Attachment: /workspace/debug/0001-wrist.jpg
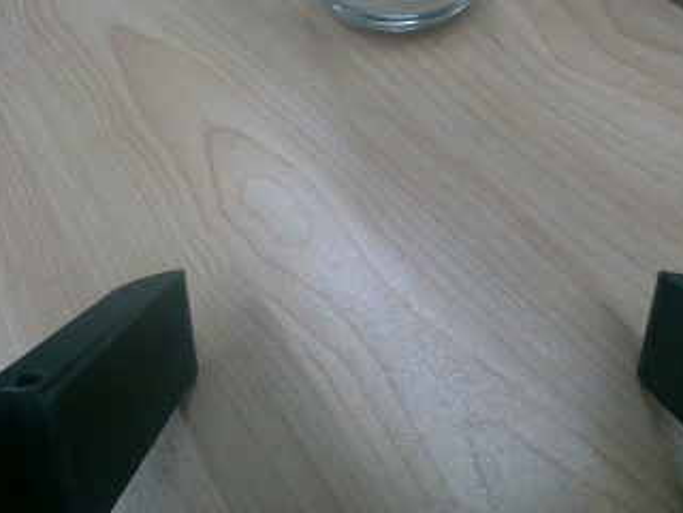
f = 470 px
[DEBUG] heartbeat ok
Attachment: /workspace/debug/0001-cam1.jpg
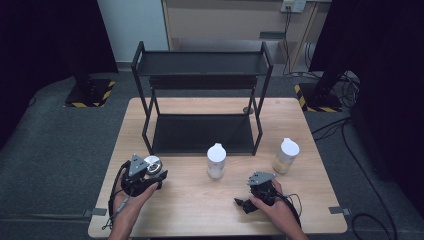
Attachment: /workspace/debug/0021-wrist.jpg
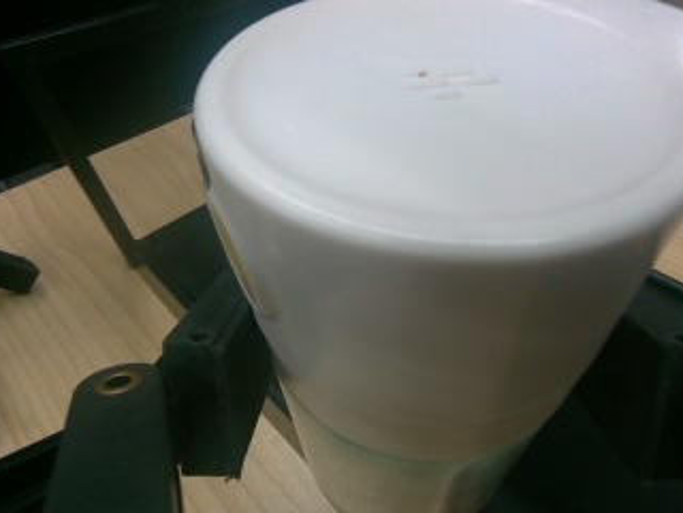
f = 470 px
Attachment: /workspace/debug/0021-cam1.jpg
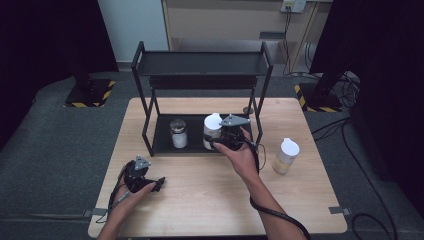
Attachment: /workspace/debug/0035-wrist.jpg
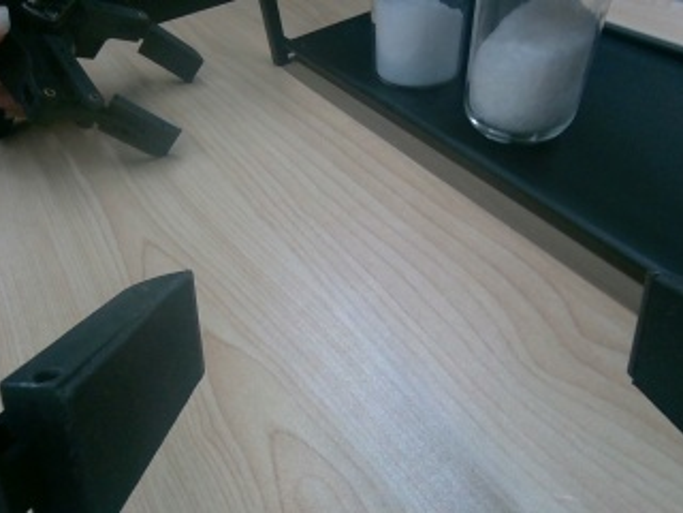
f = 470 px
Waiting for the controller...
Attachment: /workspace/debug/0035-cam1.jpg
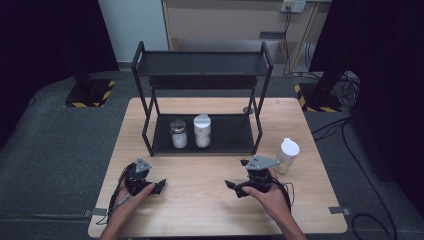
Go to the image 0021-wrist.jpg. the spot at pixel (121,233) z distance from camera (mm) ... 274
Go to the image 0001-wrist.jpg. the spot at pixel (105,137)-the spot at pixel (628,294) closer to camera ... spot at pixel (628,294)
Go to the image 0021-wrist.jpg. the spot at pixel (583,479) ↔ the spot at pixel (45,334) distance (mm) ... 266
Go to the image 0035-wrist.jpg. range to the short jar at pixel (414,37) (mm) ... 263
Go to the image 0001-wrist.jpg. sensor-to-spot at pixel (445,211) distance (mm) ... 90
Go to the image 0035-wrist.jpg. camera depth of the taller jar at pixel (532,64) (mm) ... 212
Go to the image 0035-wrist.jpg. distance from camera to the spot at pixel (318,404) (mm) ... 168
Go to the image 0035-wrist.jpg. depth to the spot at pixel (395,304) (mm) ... 192
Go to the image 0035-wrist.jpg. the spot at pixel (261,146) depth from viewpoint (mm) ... 282
